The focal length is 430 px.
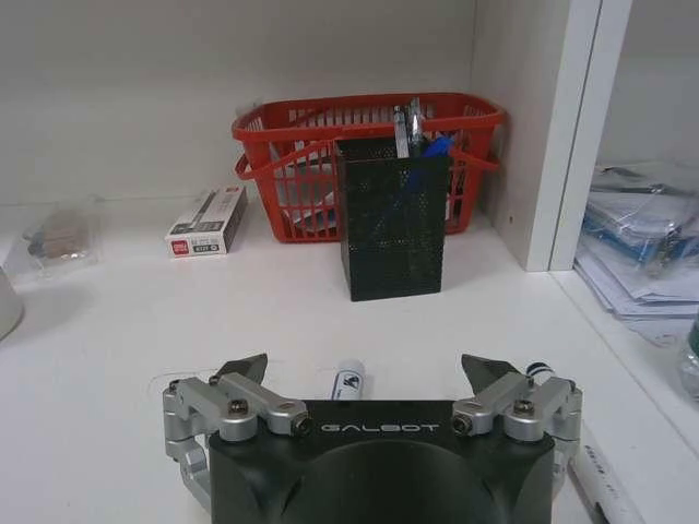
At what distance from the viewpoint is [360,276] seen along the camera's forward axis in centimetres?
32.7

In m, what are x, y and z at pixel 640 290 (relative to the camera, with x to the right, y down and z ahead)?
(0.212, 0.018, 0.302)

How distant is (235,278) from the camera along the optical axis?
1.248ft

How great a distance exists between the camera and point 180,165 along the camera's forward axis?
1.839 feet

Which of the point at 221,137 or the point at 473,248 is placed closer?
the point at 473,248

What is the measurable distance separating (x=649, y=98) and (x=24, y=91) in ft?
2.504

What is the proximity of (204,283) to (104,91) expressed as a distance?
1.048ft

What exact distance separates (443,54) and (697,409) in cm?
42.2

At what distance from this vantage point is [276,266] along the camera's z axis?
1.292 ft

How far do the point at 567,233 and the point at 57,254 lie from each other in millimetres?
475

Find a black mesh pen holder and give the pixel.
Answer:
(393, 218)

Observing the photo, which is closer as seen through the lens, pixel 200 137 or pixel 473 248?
pixel 473 248

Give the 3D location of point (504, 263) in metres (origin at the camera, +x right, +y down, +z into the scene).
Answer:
(0.140, -0.001, 0.375)

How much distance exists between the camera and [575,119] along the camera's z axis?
0.298 meters

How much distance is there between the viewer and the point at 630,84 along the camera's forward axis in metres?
0.505

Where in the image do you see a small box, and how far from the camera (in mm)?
[209, 222], 438 mm

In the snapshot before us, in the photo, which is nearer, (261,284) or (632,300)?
(632,300)

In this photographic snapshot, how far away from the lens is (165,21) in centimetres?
48.0

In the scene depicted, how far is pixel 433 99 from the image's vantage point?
504 millimetres

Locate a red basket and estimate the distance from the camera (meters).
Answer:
(274, 143), 0.370 meters
